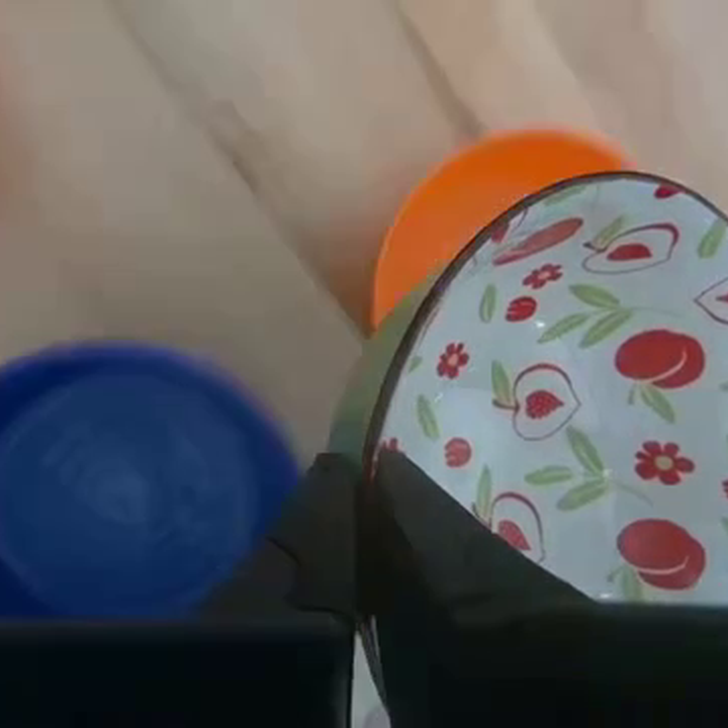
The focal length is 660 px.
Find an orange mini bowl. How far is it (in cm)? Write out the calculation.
Pixel: (514, 162)
Edges: (377, 264), (583, 136)
Span in pixels = √((583 - 377)² + (264 - 136)²) = 243 px
Real span ≈ 9.1 cm
Distance = focal length × real span / span in pixels = 660 × 9.1 / 243 = 24.7 cm
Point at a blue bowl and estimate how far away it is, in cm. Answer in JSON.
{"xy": [92, 482], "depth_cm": 22.2}
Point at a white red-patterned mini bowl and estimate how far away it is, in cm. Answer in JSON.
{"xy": [591, 395], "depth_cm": 15.1}
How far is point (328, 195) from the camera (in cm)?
27.3
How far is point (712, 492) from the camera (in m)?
0.149
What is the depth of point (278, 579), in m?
0.064
